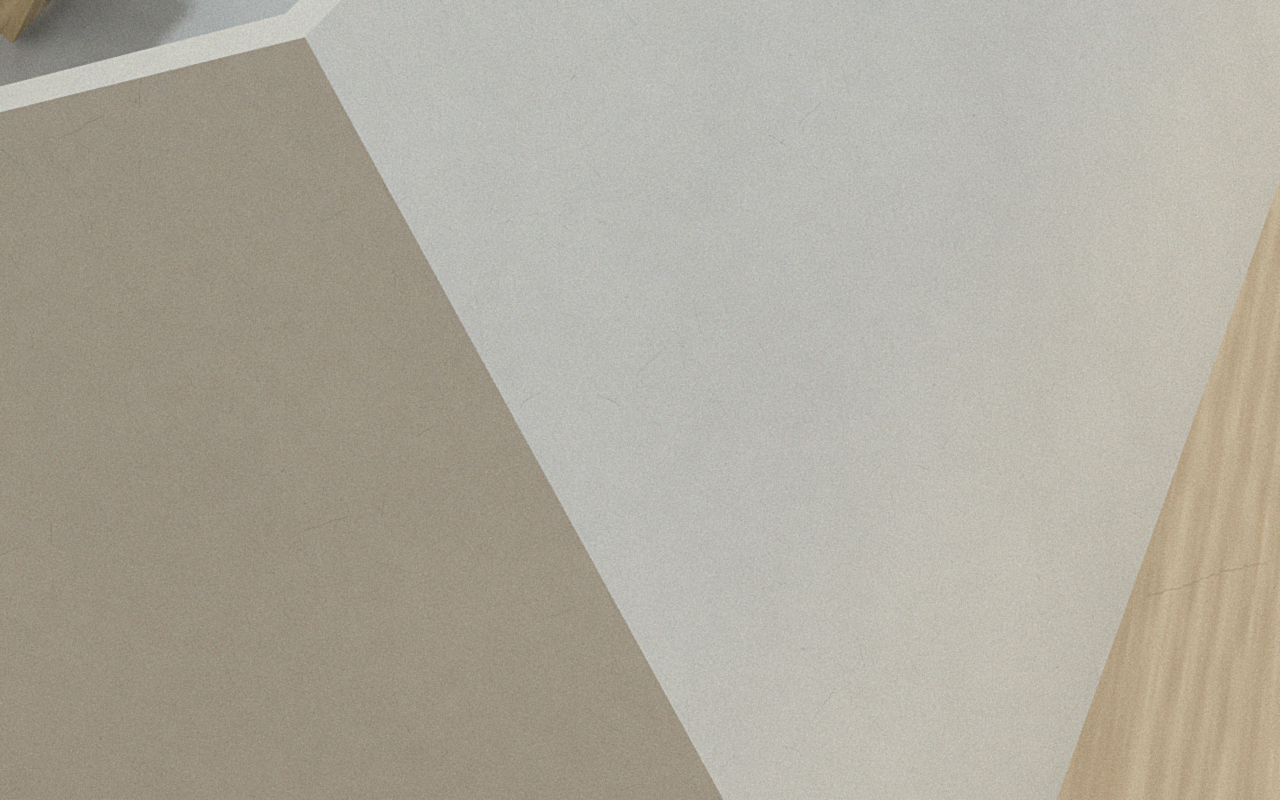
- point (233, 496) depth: 26.9 centimetres.
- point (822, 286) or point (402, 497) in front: Point (402, 497).
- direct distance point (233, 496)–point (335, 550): 1.4 centimetres.
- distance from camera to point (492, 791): 28.6 centimetres.
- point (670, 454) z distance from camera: 26.6 centimetres.
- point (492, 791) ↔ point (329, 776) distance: 2.5 centimetres.
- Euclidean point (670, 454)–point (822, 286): 4.5 centimetres.
